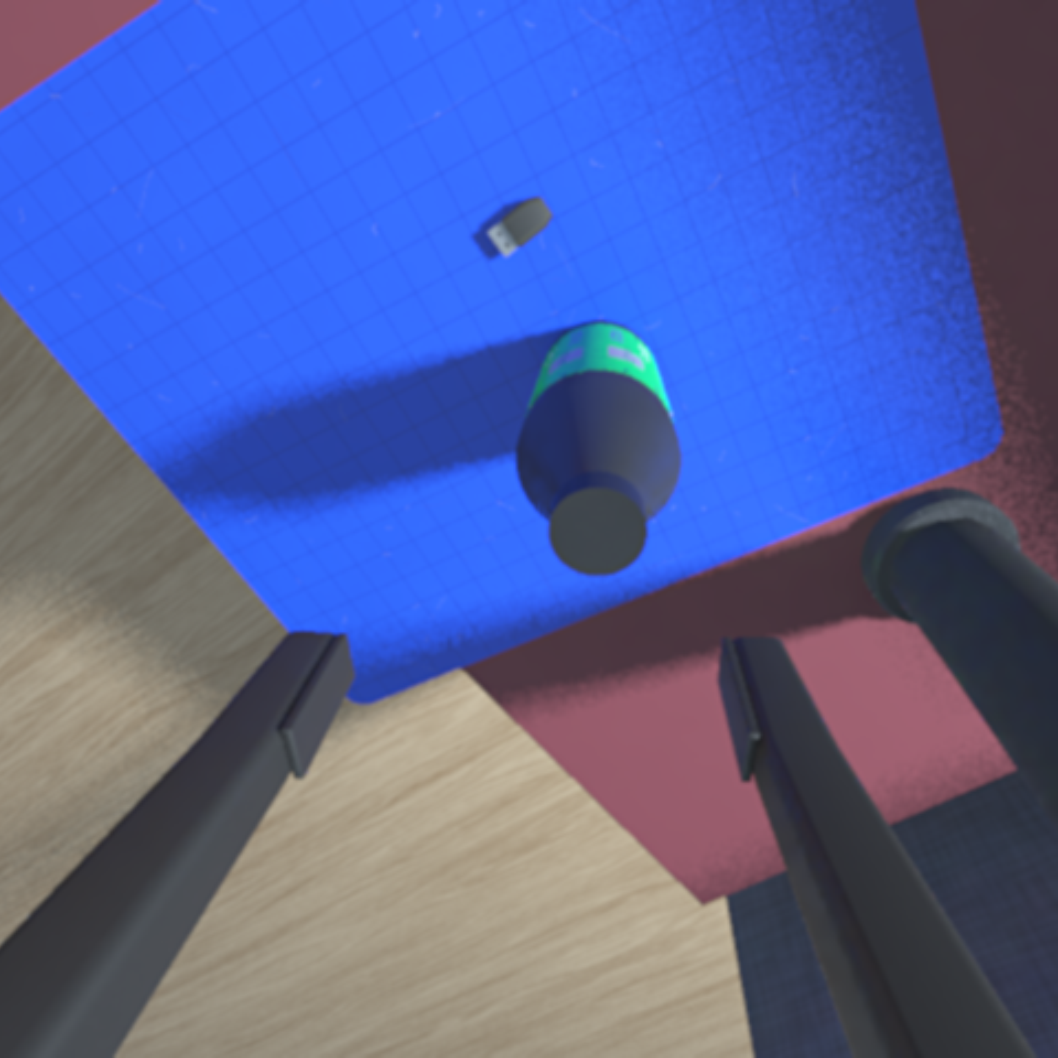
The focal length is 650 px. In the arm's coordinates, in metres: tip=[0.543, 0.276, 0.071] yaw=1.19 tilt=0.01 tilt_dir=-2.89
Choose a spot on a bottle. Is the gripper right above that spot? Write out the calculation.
Bottle: at (598, 444)
Going straight down, the gripper lands at: (566, 450)
Error right in the picture ≈ 0.011 m
Error up in the picture ≈ 0.003 m
Picture right, in the arm's axes = (cos(yaw), sin(yaw)) = (cos(1.19), sin(1.19)) = (0.372, 0.928)
Picture up, in the arm's axes = (-sin(yaw), cos(yaw)) = (-0.928, 0.372)
Move = error right · picture right + error up · picture up = 0.011 · (0.372, 0.928) + 0.003 · (-0.928, 0.372) = (0.001, 0.011) m
Target = tip + move = (0.543, 0.276) + (0.001, 0.011) = (0.544, 0.287) m
Distance to move = √(0.001² + 0.011²) = 0.011 m
Lined up (within 0.02 m)? 0.011 < 0.02, so yes
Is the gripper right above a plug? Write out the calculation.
Plug: at (521, 225)
Going straight down, the gripper lands at: (566, 450)
Error right in the picture ≈ -0.029 m
Error up in the picture ≈ 0.062 m
Picture right, in the arm's axes = (cos(yaw), sin(yaw)) = (cos(1.19), sin(1.19)) = (0.372, 0.928)
Picture up, in the arm's axes = (-sin(yaw), cos(yaw)) = (-0.928, 0.372)
Move = error right · picture right + error up · picture up = -0.029 · (0.372, 0.928) + 0.062 · (-0.928, 0.372) = (-0.068, -0.004) m
Target = tip + move = (0.543, 0.276) + (-0.068, -0.004) = (0.475, 0.272) m
Distance to move = √((-0.068)² + (-0.004)²) = 0.068 m
Lined up (within 0.02 m)? 0.068 ≥ 0.02, so no
